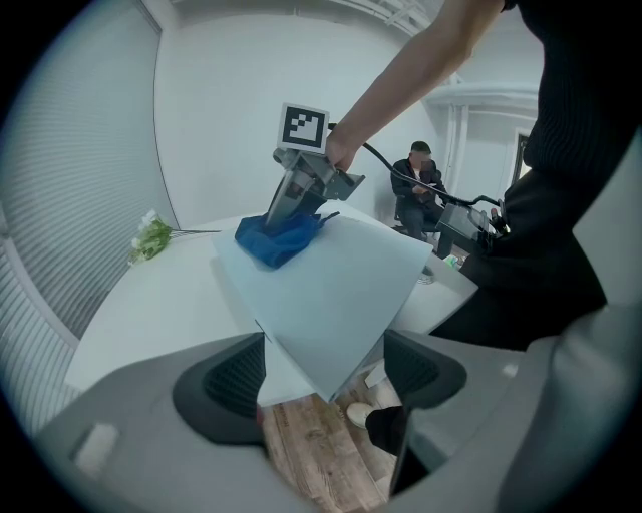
**how far between pixel (x=284, y=244) and pixel (x=284, y=292)
Use centimeters.**
7.1 cm

**In three-dimensional space, how far apart are pixel (x=277, y=233) and pixel (x=236, y=167), in centimeters?**
104.8 cm

**how far past pixel (x=284, y=292) is pixel (x=284, y=244), depth-wise
Use centimeters.**
4.6 cm

**What distance separates pixel (x=269, y=126) from pixel (x=362, y=158), in centimeters?**
97.0 cm

**In this picture, how far from the camera is pixel (x=362, y=158), in centimeters?**
137.7 cm

